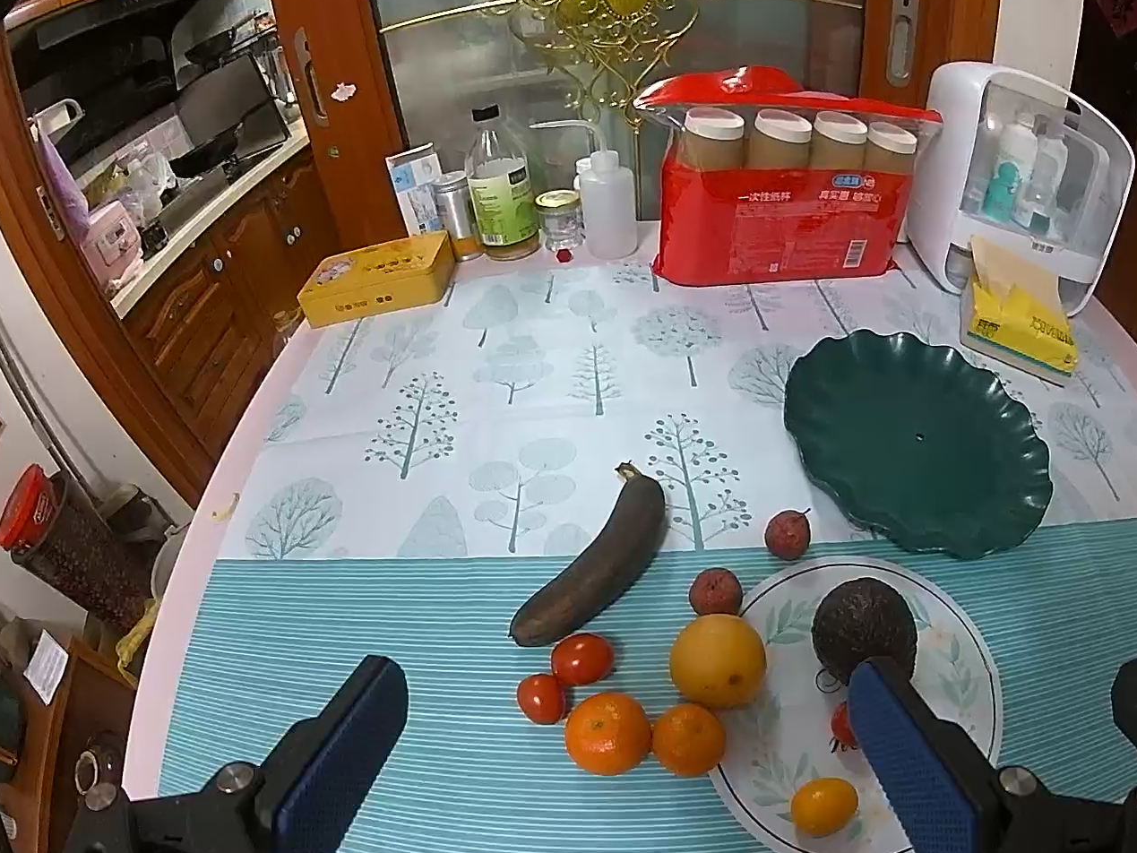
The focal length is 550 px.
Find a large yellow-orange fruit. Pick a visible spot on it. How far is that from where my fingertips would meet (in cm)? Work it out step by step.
Where the fingertips would meet: pixel (621, 652), depth ≈ 13.1 cm
Large yellow-orange fruit: pixel (717, 655), depth ≈ 27.3 cm
Forward = object depth − fingertip depth = 27.3 − 13.1 = 14.2 cm
Right of the fingertips ≈ 4.9 cm
Down from the fingertips ≈ 4.0 cm
Total distance = √(forward² + right² + down²) = √(14.2² + 4.9² + 4.0²) = 15.5 cm
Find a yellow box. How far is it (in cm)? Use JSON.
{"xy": [393, 275], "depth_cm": 53.5}
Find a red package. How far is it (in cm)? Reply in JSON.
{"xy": [727, 222], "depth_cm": 47.3}
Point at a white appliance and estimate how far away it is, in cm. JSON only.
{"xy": [961, 198], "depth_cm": 43.5}
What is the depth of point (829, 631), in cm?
27.8
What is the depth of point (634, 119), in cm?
57.2
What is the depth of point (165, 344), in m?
0.95
